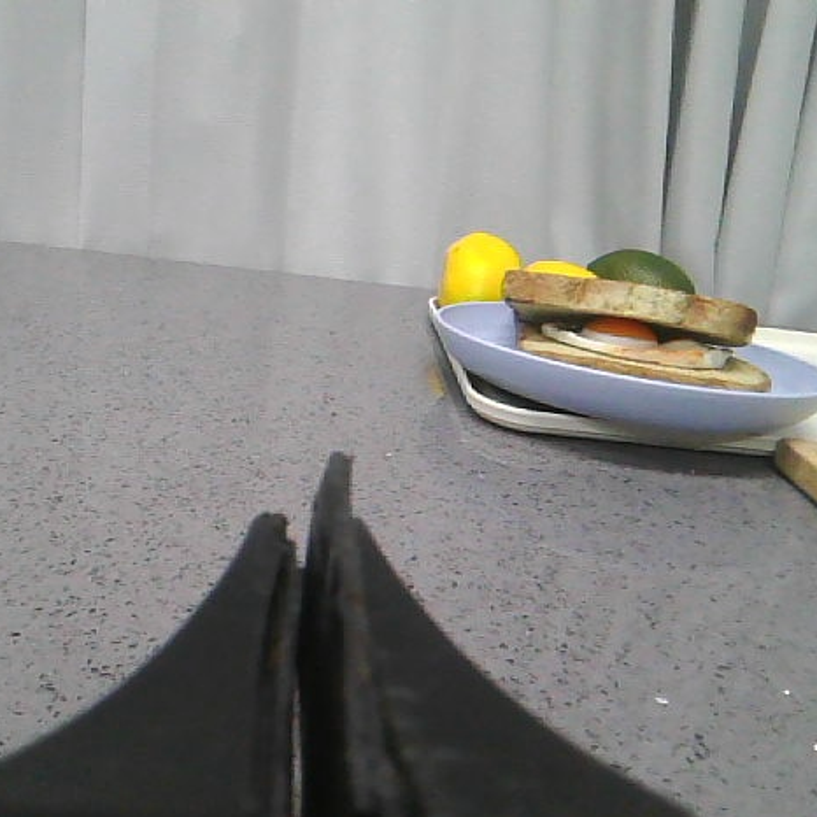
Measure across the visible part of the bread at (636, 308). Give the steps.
True size ≈ 13.8 cm
Endpoints: (505, 293), (756, 322)
Apparent size = √((756 − 505)² + (322 − 293)²) = 253 px
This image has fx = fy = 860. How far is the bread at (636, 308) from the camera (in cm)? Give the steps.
Distance from the camera = focal length × true size / apparent size = 860 × 13.8 / 253 = 46.9 cm
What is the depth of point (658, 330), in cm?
50.7
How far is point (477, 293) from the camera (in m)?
0.630
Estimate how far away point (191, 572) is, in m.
0.303
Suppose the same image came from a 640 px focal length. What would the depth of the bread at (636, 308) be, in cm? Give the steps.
Distance from the camera = focal length × true size / apparent size = 640 × 13.8 / 253 = 34.9 cm
